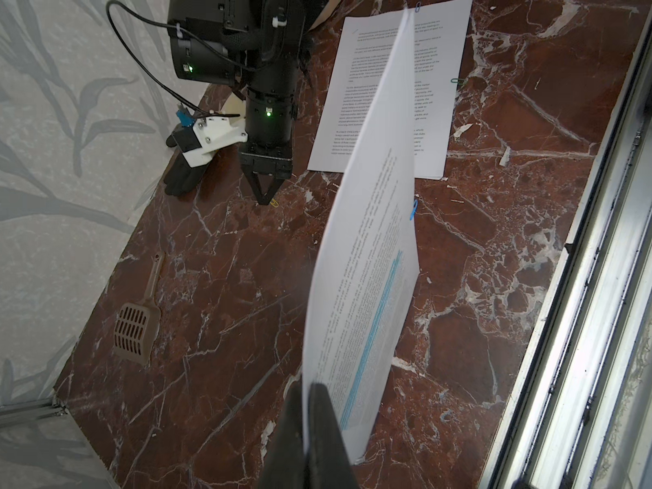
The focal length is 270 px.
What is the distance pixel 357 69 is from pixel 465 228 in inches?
12.83

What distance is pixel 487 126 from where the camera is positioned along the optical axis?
39.7 cm

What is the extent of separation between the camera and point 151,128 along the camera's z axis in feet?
1.876

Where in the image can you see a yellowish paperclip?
(274, 203)

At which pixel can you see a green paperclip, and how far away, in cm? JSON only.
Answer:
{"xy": [457, 80], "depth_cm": 42.9}

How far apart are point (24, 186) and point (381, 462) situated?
0.670 m

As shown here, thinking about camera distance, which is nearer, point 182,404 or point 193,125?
point 193,125

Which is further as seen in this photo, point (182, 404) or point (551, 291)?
point (182, 404)

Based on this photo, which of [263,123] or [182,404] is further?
[182,404]

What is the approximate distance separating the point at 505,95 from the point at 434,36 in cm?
15.9

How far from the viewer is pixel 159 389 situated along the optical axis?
458 millimetres

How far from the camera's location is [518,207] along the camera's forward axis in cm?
35.9

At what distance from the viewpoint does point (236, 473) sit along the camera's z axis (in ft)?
1.257

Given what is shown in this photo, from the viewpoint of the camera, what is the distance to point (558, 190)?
35.0cm

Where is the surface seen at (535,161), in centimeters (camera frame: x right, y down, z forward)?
(26.4, -9.9, 36.7)

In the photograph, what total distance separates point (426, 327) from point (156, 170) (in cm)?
62.8

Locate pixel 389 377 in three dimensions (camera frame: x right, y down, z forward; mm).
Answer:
(79, 158, 355)

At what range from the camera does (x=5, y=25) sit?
0.363 metres

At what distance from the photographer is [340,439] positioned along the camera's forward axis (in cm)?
7.0

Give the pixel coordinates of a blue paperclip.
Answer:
(414, 210)
